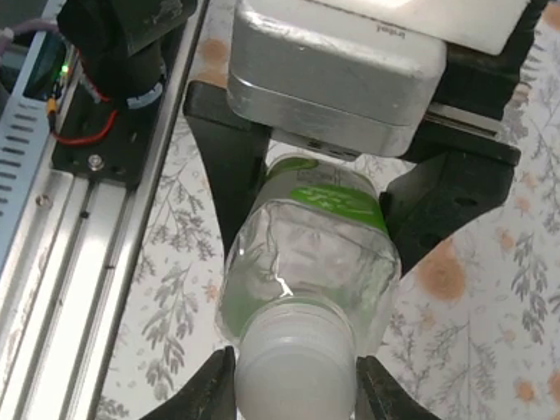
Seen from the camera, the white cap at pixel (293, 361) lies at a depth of 14 cm.
